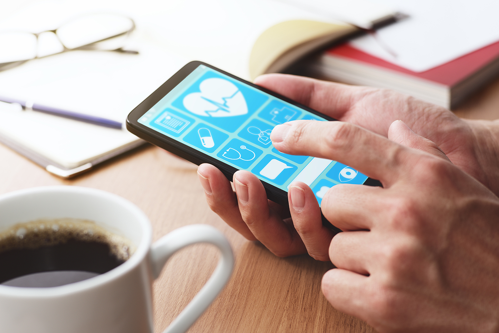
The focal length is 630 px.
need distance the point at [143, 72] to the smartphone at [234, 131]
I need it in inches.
The Euclidean distance from the point at [143, 72] to the smartphone at [234, 131] measures 4.7 inches.
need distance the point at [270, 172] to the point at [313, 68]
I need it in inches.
The Euclidean distance from the point at [270, 172] to the point at [313, 68] measures 6.2 inches.
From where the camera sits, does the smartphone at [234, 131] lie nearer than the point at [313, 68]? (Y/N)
Y.
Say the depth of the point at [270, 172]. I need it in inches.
The camera's distance to the point at [270, 172] comes out to 12.0 inches.
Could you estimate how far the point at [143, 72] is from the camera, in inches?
From the viewpoint of this photo, the point at [143, 72] is 16.2 inches away.
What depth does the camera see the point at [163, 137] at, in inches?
The distance between the lens and the point at [163, 137] is 12.1 inches.
